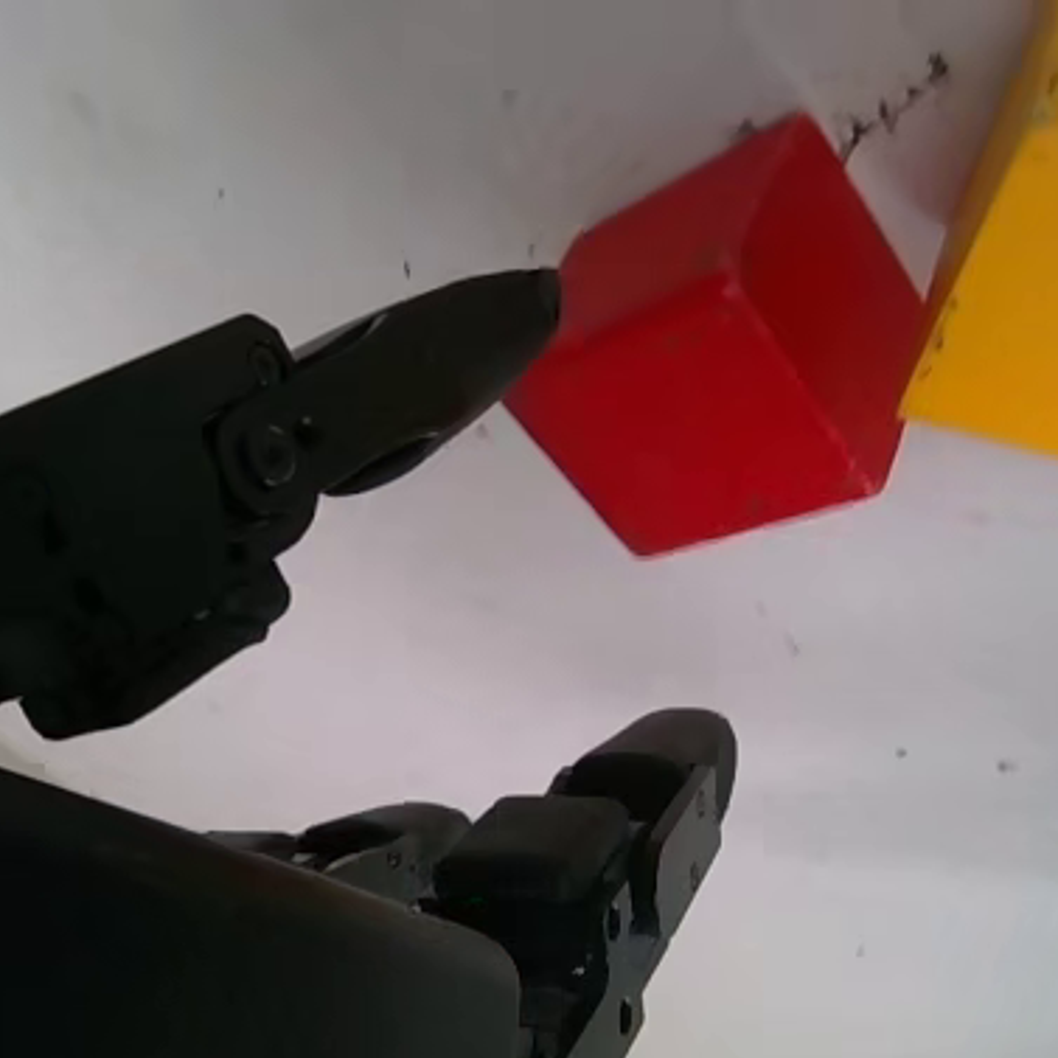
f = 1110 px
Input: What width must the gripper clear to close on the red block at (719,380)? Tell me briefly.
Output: 0.064 m or so.
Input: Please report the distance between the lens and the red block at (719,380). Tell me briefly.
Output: Somewhere near 0.162 m.
